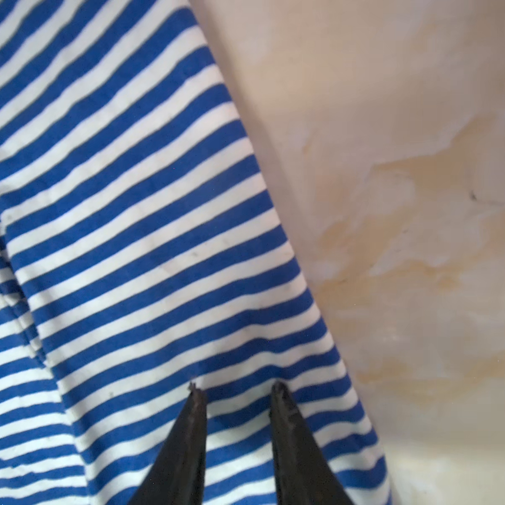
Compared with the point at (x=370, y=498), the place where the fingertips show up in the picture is higher.
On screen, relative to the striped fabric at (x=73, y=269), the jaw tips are lower.
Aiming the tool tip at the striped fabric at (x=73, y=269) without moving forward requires 55 millimeters left and 35 millimeters up.
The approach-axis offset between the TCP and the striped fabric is 22 millimeters.
